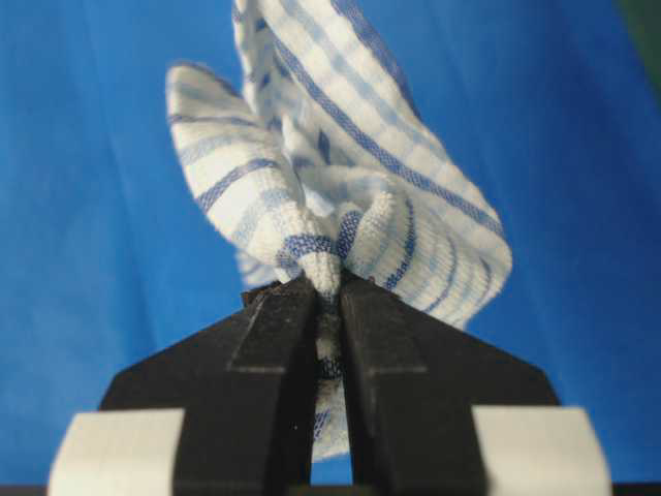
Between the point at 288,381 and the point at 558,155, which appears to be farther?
the point at 558,155

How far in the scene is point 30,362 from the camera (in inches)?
18.63

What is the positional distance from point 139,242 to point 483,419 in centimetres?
45.0

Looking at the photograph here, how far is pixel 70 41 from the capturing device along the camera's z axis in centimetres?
53.4

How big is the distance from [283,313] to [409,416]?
0.043m

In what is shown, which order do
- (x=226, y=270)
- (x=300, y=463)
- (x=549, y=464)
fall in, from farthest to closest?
(x=226, y=270) > (x=300, y=463) > (x=549, y=464)

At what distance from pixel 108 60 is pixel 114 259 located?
0.532 feet

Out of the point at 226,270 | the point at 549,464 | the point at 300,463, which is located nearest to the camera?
the point at 549,464

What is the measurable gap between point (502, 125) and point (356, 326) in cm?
45.8

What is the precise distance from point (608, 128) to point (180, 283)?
0.355 metres

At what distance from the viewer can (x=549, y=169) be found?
0.522 m

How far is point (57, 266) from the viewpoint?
0.493 metres

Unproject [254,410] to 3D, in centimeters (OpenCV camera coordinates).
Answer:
(-0.9, 1.8, 8.0)

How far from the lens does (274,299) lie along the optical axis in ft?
0.414

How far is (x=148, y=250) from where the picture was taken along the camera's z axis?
0.497m

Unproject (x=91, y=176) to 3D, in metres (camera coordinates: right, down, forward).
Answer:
(-0.179, -0.062, 0.511)

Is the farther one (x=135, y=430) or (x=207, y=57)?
(x=207, y=57)

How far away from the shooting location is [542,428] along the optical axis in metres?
0.077

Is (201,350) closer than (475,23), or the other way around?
(201,350)

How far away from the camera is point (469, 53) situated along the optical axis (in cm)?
54.4

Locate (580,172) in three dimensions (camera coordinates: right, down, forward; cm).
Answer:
(19.8, -6.7, 52.1)

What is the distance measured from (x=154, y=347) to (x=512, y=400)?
0.426m

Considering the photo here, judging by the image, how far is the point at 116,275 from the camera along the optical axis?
492 millimetres
